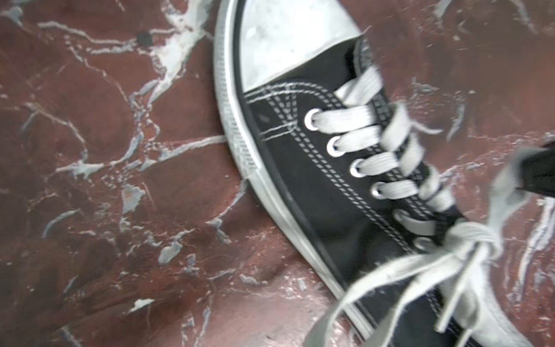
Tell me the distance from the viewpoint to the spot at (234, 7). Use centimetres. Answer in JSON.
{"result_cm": 14.8}
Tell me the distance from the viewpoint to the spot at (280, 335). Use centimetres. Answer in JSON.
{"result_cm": 15.7}
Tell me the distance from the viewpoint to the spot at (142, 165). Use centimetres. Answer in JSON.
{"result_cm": 15.0}
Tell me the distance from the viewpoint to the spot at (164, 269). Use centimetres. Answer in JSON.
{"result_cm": 14.4}
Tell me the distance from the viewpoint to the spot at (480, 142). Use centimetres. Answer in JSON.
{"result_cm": 23.5}
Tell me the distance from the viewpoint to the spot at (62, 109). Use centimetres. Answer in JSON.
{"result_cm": 14.3}
